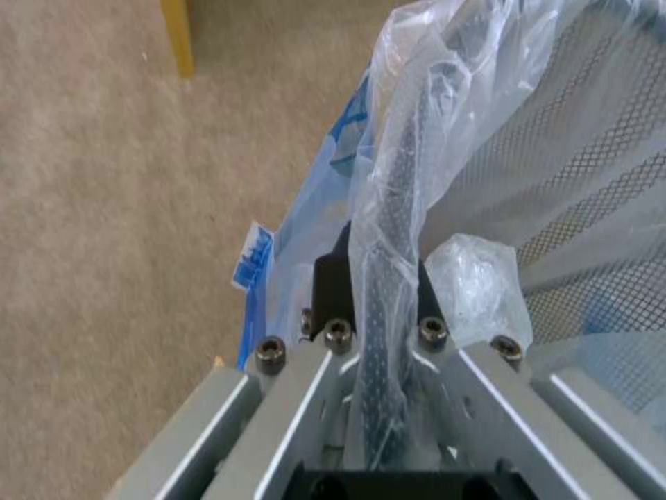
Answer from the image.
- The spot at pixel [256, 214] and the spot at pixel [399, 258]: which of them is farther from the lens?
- The spot at pixel [256, 214].
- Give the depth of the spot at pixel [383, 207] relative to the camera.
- Approx. 11.0 centimeters.
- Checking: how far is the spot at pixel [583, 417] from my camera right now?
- Approx. 7.2 centimeters.
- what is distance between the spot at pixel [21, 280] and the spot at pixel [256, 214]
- Approx. 32.3 centimeters.
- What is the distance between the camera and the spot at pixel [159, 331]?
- Approx. 46.1 centimeters.
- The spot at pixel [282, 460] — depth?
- Approx. 6.7 centimeters.
